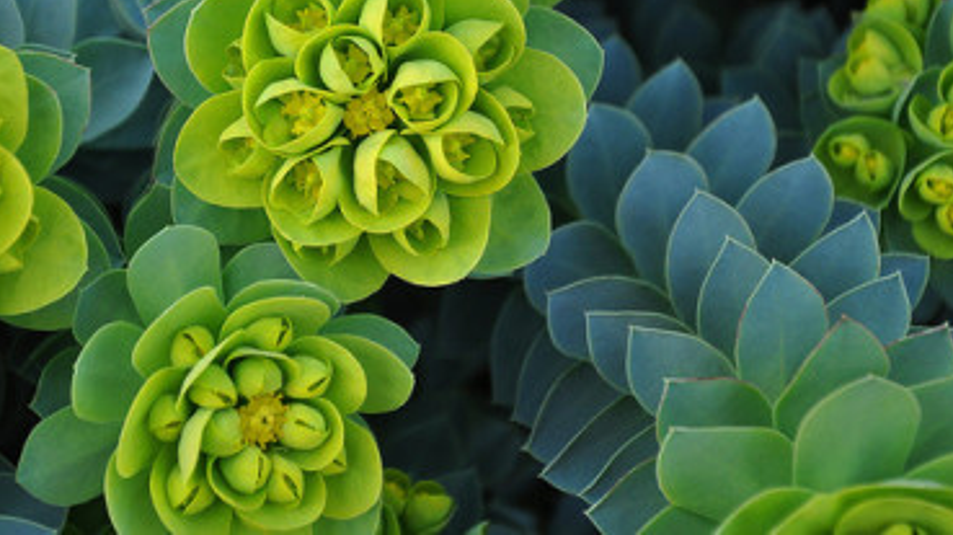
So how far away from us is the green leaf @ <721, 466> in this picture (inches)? I'd say 13.0 inches.
